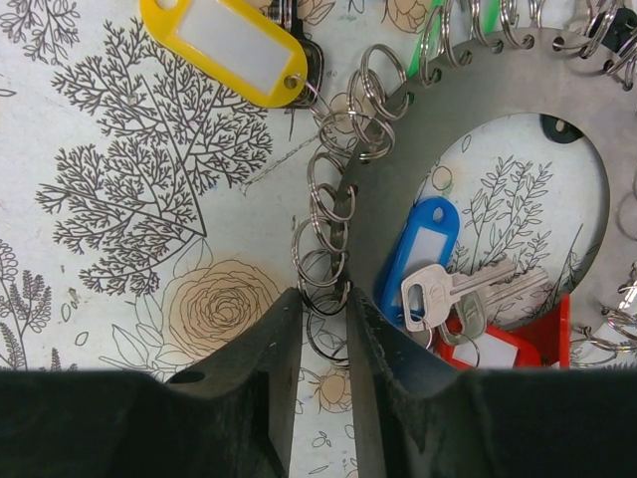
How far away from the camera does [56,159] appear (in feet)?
0.401

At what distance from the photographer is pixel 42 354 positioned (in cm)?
13.7

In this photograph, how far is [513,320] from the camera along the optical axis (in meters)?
0.179

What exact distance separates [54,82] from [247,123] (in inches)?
2.06

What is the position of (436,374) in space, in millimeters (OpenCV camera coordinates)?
(21, 24, 74)

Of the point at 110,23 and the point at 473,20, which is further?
the point at 473,20

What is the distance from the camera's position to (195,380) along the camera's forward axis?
0.071 m

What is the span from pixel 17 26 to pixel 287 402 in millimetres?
116

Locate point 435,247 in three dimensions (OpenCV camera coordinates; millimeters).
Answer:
(42, 3, 155)

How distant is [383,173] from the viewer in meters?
0.144

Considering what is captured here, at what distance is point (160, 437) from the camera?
0.036 metres

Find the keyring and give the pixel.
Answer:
(488, 95)

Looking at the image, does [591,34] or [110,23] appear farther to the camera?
[591,34]

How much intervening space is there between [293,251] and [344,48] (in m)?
0.066

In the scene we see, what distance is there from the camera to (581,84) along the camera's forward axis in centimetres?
15.1

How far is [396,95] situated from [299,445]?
0.453 feet

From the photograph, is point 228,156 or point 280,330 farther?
point 228,156

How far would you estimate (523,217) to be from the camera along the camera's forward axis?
0.542 feet
